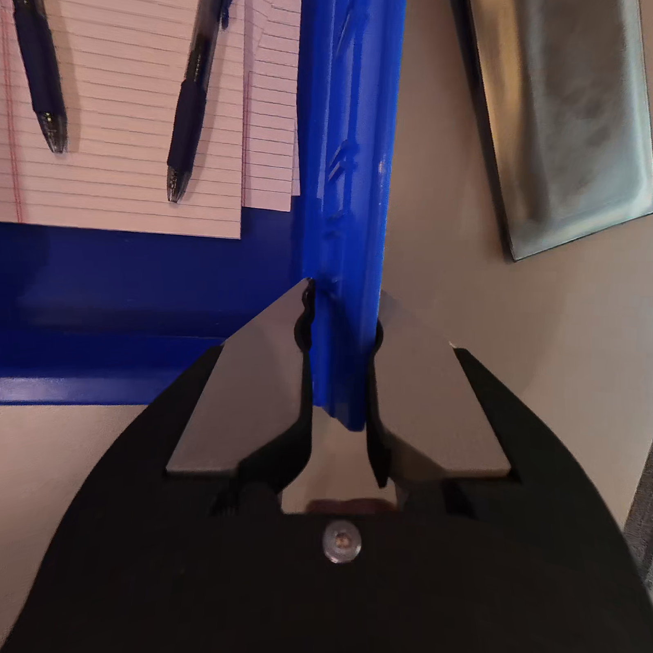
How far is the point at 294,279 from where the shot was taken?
7.43 inches

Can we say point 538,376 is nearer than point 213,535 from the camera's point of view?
No

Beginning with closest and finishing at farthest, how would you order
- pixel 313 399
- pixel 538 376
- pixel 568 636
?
1. pixel 568 636
2. pixel 313 399
3. pixel 538 376

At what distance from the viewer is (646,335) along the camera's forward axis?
0.770 feet

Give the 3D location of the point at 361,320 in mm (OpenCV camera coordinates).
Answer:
(11, -2, 98)

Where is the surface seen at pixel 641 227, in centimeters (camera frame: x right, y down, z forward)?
(22.0, -6.9, 21.8)

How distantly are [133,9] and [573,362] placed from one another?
331 millimetres

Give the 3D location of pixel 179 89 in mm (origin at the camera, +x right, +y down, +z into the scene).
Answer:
(-74, -119, 164)

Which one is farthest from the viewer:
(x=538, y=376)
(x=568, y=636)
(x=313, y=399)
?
(x=538, y=376)

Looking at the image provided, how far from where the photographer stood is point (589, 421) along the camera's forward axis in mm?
241

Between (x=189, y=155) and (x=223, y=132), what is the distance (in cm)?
2.3

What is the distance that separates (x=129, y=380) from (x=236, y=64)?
0.163m

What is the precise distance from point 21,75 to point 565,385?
14.17 inches

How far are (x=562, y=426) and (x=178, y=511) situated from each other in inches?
10.68

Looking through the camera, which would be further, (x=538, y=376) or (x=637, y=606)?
(x=538, y=376)

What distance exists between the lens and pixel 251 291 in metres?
0.188

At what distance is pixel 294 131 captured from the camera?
0.176 metres

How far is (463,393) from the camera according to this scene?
0.080m

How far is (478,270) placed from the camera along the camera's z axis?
20.8 cm

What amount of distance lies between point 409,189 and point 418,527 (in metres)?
0.184

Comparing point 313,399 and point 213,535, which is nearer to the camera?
point 213,535

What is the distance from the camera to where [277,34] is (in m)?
0.166

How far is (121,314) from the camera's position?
181 millimetres
